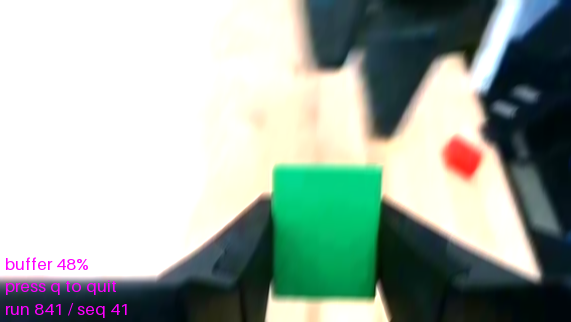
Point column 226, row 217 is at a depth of 8.3 inches.
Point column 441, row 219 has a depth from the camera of 11.2 inches.
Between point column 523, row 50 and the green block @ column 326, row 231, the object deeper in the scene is point column 523, row 50.
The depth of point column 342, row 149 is 11.2 inches.
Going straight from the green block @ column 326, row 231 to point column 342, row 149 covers 7.9 inches.
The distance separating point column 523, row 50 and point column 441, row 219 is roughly 17.5 inches.
